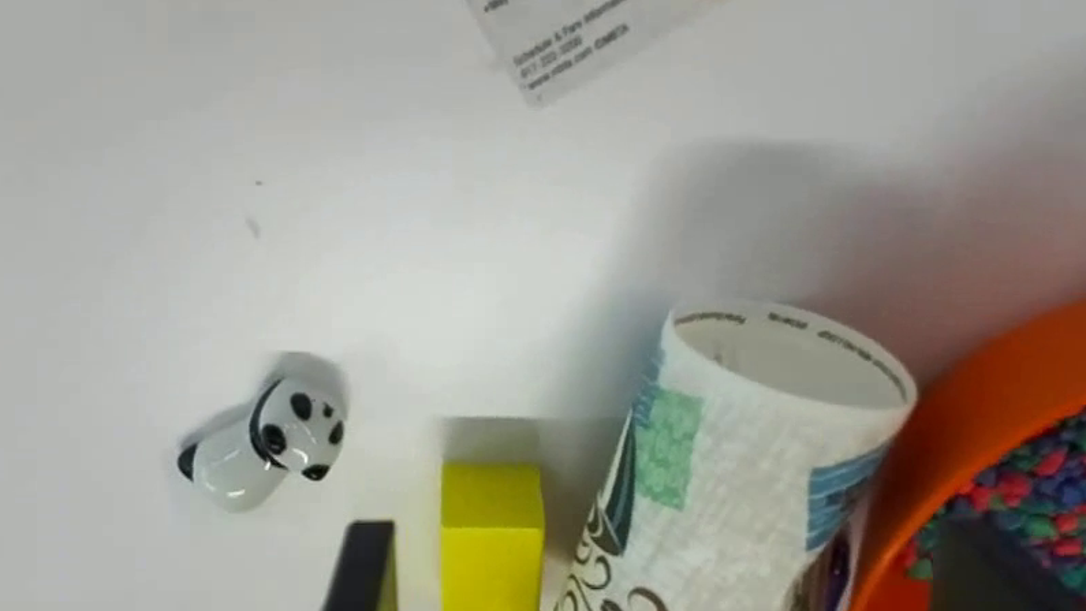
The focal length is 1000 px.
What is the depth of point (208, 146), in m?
0.242
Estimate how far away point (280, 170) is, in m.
0.246
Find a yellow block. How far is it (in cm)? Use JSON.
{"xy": [495, 520], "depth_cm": 28.6}
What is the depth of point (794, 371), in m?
0.233
